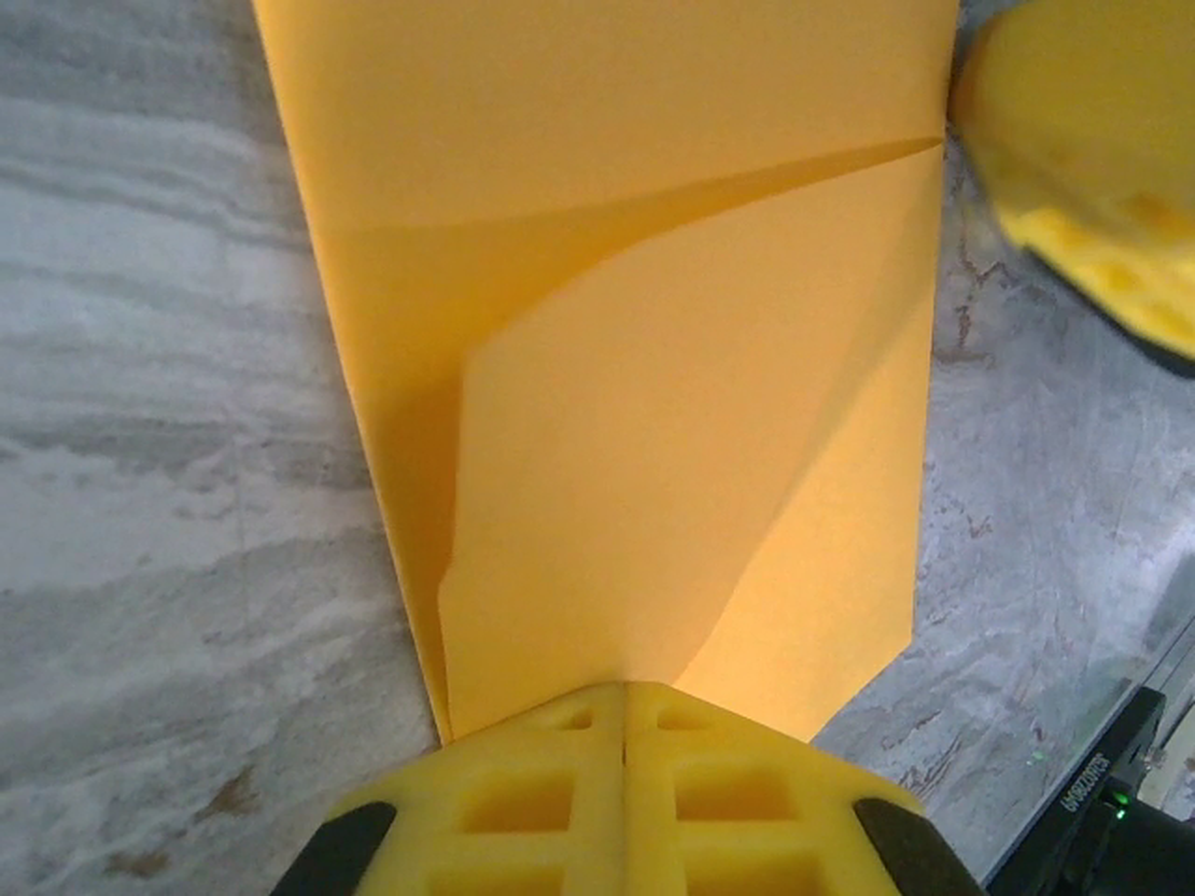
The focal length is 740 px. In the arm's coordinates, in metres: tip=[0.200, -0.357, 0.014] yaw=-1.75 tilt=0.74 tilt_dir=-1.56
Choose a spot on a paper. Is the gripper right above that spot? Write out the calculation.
Paper: at (654, 374)
Going straight down, the gripper lands at: (611, 720)
Offset right in the picture ~ 0.005 m
Offset up in the picture ~ 0.046 m
Picture right, in the arm's axes = (cos(yaw), sin(yaw)) = (cos(-1.75), sin(-1.75)) = (-0.178, -0.984)
Picture up, in the arm's axes = (-sin(yaw), cos(yaw)) = (0.984, -0.178)
Move = offset right * picture right + offset up * picture up = 0.005 * (-0.178, -0.984) + 0.046 * (0.984, -0.178) = (0.044, -0.013) m
Target = tip + move = (0.200, -0.357) + (0.044, -0.013) = (0.244, -0.370) m
Length of the move = sqrt(0.044**2 + (-0.013)**2) = 0.046 m
Lined up (within 0.02 m)? 0.046 >= 0.02, so no
